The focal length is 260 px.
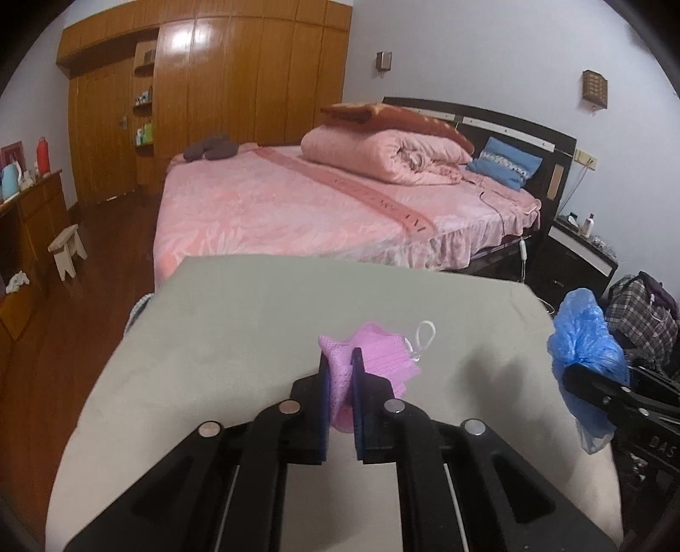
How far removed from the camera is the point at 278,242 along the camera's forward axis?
0.518 meters

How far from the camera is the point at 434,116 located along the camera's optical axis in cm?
178.3

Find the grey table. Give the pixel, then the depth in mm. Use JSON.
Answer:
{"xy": [255, 306], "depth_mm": 272}

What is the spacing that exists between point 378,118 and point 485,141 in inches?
49.95

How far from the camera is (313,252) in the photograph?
52.5cm

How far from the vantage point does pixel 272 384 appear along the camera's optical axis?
0.201 metres

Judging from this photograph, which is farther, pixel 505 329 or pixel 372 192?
pixel 372 192

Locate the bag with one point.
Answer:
(585, 340)

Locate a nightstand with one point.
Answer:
[582, 251]

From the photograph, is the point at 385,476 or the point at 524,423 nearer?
the point at 385,476

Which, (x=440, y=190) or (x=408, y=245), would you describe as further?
(x=440, y=190)

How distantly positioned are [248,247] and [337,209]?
29.3 cm

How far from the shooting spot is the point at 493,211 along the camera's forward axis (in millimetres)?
963

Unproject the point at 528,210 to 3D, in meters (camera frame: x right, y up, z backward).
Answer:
(1.078, 0.451, -1.149)

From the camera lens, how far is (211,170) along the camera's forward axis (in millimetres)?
1029

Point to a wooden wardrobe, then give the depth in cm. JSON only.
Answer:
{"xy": [234, 85], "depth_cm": 198.3}

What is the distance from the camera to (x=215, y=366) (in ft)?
0.677

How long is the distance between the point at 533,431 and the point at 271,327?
0.924 feet

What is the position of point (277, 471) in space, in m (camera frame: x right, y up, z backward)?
(-0.015, -0.044, -0.050)

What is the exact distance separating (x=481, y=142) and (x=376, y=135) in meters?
1.248

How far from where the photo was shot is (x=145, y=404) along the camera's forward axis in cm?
16.0

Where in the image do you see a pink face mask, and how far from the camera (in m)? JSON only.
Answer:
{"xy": [383, 361], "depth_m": 0.148}
